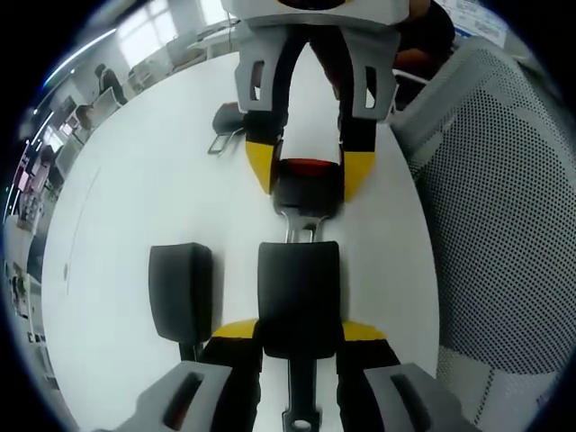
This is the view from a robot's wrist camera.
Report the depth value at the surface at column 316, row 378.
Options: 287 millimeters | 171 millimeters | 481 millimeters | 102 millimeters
102 millimeters
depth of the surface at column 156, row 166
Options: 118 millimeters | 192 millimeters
192 millimeters
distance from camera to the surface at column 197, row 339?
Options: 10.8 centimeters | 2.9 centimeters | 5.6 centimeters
10.8 centimeters
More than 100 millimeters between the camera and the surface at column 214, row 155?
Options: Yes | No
Yes
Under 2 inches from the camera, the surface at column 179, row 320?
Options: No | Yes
No
